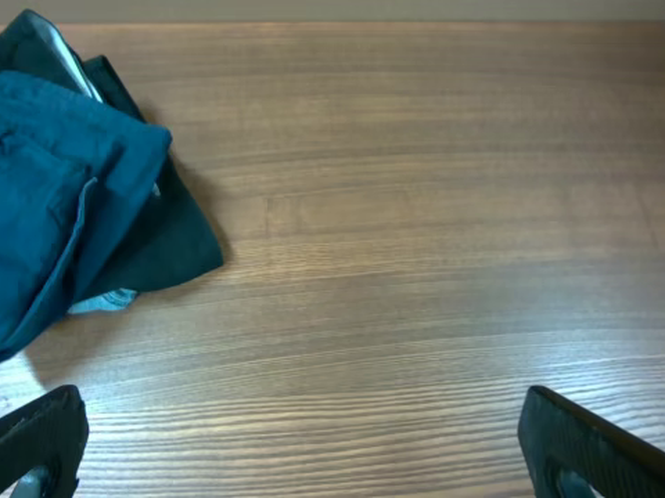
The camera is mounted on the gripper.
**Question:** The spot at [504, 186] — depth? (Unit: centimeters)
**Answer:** It's 57.2cm away.

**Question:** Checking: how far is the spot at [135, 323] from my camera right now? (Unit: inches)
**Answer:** Close to 17.4in.

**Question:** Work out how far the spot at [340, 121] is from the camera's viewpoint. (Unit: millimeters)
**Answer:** About 573mm from the camera.

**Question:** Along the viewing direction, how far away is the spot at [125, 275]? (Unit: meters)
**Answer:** I'd estimate 0.403m.

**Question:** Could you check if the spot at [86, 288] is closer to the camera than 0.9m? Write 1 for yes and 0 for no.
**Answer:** 1

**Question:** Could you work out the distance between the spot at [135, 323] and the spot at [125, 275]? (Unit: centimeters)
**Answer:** About 6.4cm, straight-line.

